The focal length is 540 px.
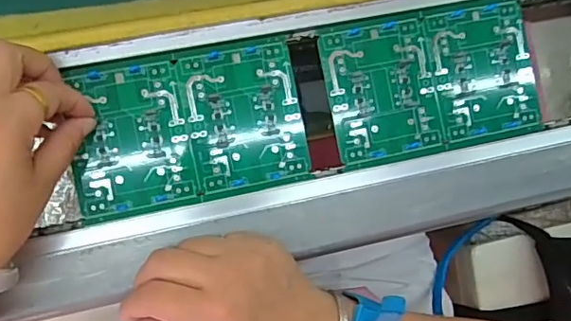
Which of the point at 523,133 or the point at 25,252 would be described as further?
the point at 523,133

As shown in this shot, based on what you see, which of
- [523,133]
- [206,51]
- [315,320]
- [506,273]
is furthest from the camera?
[506,273]

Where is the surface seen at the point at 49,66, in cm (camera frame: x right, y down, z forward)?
(-13.1, -5.2, 29.8)

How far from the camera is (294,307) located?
0.979ft

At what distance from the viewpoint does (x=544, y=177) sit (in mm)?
365

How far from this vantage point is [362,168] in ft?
1.16

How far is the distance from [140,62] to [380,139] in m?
0.16

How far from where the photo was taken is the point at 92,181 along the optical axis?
1.069 feet

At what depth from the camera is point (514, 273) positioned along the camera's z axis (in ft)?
1.94

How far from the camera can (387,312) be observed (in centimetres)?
29.8

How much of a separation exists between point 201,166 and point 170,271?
2.98 inches

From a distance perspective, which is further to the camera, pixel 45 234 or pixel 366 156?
pixel 366 156

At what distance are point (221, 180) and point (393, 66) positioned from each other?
0.14 meters

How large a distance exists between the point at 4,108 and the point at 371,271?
354 mm

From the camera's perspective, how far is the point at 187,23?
32.6 centimetres

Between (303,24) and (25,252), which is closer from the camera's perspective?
(25,252)

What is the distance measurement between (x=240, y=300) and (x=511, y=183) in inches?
7.94

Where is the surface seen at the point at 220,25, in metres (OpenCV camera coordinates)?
(-0.040, -0.083, 0.331)

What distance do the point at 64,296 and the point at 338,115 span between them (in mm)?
201

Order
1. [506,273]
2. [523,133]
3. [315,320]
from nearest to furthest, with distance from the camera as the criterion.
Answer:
[315,320]
[523,133]
[506,273]

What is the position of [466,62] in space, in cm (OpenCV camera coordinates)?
(12.2, -6.6, 36.7)

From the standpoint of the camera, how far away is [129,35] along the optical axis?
32.2 centimetres

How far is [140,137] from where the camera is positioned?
0.33 m
